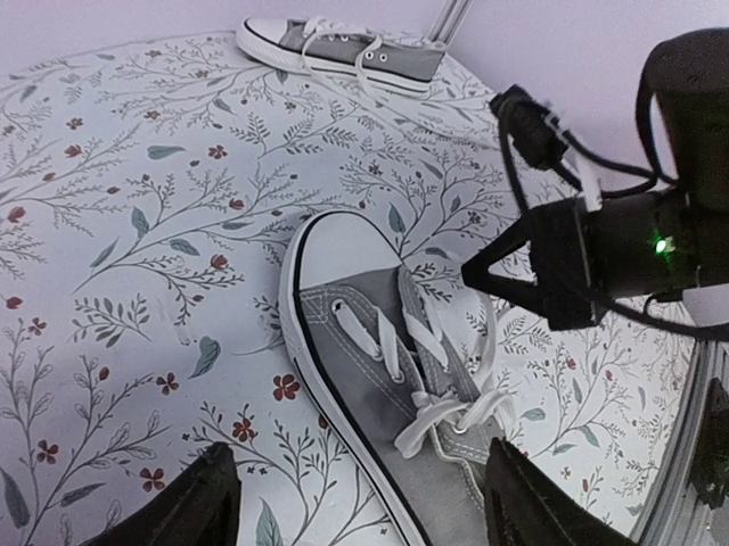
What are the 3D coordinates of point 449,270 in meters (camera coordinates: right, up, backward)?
(0.073, -0.002, -0.313)

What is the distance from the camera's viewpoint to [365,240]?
239 millimetres

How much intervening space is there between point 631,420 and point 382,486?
0.894ft

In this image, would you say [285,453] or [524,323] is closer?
[285,453]

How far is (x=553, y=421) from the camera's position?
26.3 centimetres

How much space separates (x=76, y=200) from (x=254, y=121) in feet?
0.578

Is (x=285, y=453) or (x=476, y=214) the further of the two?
(x=476, y=214)

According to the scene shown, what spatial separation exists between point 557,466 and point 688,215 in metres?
0.203

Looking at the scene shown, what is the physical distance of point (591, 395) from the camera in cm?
29.1

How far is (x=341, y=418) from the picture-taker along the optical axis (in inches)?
7.69

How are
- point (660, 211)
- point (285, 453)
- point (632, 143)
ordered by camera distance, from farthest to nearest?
point (632, 143), point (285, 453), point (660, 211)

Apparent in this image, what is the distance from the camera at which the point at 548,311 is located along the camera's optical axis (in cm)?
18.2

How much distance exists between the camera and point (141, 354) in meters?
0.195

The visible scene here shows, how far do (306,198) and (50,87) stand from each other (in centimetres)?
30.2

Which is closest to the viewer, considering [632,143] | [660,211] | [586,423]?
[660,211]

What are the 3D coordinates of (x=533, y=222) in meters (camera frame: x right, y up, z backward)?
(0.087, 0.023, -0.182)

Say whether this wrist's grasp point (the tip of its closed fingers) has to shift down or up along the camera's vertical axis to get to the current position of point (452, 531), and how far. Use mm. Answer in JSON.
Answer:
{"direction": "down", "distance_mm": 85}

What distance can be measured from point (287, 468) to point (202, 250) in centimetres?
14.8

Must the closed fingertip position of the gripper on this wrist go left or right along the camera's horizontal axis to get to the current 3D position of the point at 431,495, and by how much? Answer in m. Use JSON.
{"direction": "right", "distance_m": 0.036}

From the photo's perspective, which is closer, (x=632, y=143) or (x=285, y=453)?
(x=285, y=453)

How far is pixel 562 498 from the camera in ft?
0.203

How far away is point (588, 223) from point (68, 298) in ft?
0.966

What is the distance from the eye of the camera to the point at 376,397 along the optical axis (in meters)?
0.196

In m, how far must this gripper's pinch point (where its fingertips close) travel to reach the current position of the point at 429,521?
0.113

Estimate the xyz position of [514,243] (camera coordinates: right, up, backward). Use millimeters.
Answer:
(90, 14, -216)

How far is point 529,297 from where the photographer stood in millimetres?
198

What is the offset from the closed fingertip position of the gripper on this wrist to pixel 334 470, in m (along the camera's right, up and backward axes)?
(-0.015, -0.062, -0.104)
